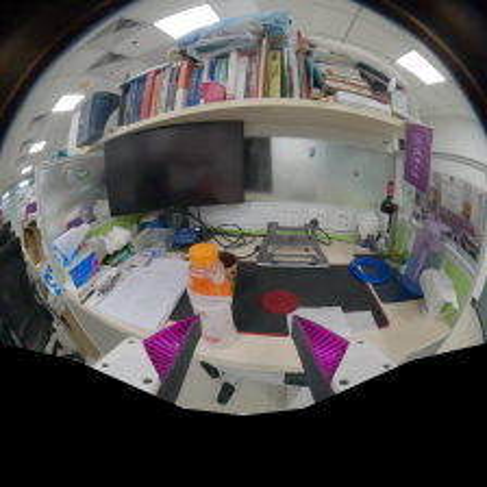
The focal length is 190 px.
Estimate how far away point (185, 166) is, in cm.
63.2
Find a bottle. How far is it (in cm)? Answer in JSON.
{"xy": [209, 288], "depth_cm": 25.2}
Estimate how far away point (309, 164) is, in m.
0.679
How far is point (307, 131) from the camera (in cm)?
62.1
